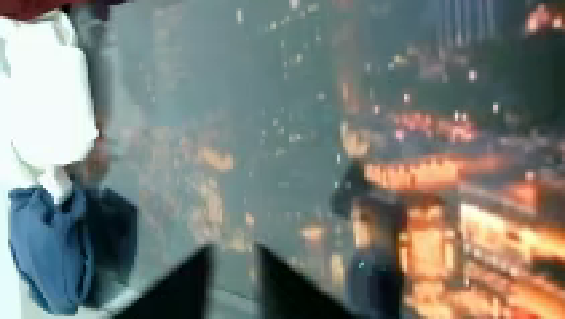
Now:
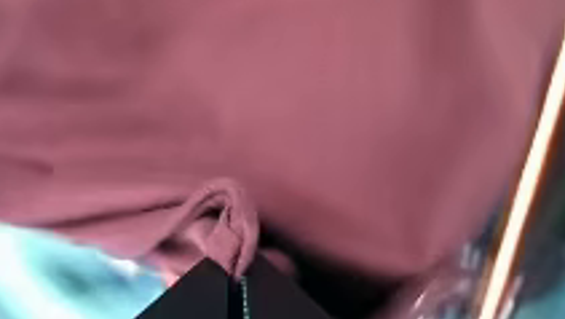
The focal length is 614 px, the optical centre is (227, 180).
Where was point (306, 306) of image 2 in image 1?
on the gripper
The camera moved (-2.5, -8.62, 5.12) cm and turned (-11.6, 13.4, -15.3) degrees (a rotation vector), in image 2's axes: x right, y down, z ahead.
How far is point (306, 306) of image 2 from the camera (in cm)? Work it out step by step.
In image 1: it moves with the camera, so can't triangulate
Estimated depth ≈ 15.1 cm
